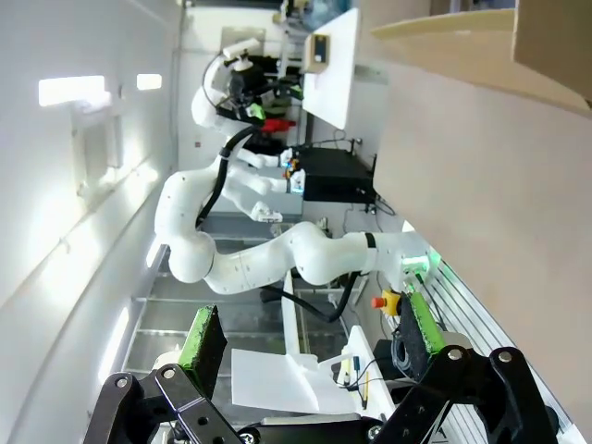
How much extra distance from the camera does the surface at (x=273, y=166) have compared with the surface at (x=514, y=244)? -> About 2.88 m.
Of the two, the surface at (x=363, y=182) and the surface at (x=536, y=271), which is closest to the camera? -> The surface at (x=536, y=271), by the look of it.
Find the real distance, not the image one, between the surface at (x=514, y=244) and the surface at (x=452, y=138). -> It's about 0.26 m.
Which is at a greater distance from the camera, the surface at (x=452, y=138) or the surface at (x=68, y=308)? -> Probably the surface at (x=68, y=308).
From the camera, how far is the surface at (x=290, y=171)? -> Depth: 2.84 m.
